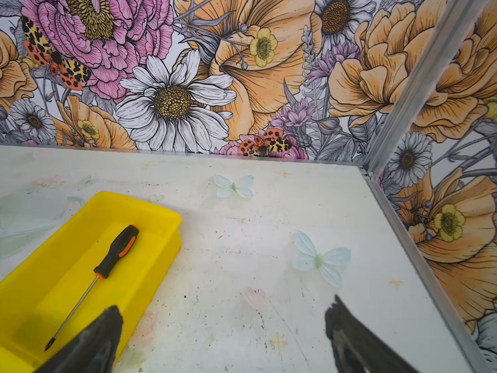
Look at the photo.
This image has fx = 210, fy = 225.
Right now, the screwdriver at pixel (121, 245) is 0.327 m from the gripper tips.
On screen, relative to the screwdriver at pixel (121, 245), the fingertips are lower.
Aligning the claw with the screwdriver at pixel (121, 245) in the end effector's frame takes 0.177 m left and 0.149 m down.
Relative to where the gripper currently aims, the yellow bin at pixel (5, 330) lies 0.299 m left and 0.194 m down.
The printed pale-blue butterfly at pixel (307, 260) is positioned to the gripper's right.
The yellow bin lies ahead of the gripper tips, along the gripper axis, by 0.118 m.
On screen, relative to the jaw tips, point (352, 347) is lower.
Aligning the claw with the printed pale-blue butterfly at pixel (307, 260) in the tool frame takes 0.156 m right and 0.183 m down.
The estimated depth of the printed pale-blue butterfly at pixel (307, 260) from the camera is 0.381 m.
